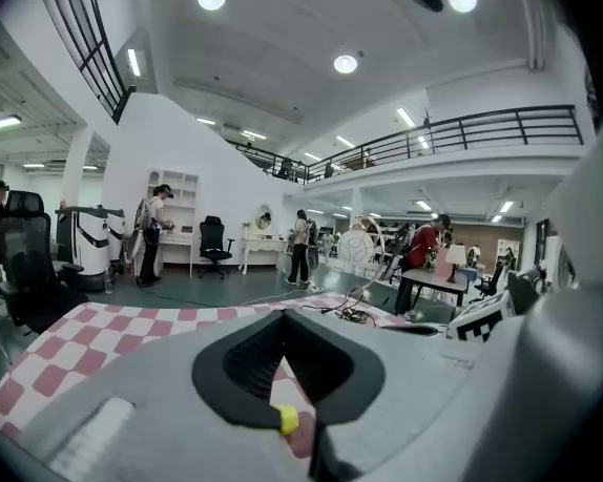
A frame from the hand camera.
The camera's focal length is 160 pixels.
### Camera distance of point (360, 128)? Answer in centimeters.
Approx. 539 cm

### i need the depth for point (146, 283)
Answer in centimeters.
Approx. 167 cm

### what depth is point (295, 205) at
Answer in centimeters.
Approx. 642 cm

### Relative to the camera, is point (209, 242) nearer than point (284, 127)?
Yes

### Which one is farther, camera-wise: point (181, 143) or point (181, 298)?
Point (181, 143)

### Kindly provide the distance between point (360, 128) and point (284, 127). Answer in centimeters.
Approx. 351 cm

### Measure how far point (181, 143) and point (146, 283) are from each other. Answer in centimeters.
Approx. 266 cm

